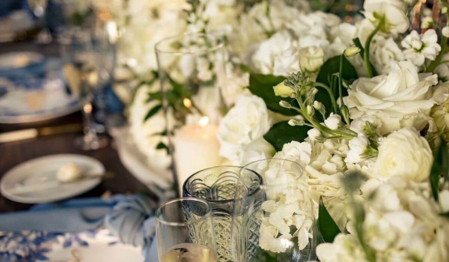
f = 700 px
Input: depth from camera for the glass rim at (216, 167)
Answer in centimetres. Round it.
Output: 73cm
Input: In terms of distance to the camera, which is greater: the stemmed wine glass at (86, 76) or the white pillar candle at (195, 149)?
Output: the stemmed wine glass
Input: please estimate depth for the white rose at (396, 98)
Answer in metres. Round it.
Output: 0.68m
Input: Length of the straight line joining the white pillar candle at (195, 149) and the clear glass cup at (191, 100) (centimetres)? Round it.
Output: 7cm
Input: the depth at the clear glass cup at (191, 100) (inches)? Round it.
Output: 37in
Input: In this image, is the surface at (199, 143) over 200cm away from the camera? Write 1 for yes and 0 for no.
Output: 0
